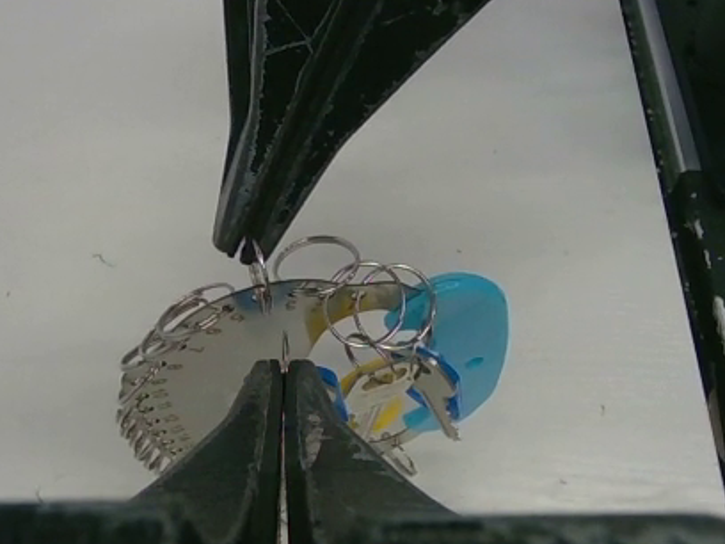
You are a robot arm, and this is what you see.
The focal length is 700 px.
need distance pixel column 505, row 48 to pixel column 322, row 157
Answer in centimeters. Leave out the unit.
35.4
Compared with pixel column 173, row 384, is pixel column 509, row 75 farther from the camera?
yes
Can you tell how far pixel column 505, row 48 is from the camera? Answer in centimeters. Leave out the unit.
45.3
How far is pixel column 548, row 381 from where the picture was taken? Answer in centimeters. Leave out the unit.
33.1
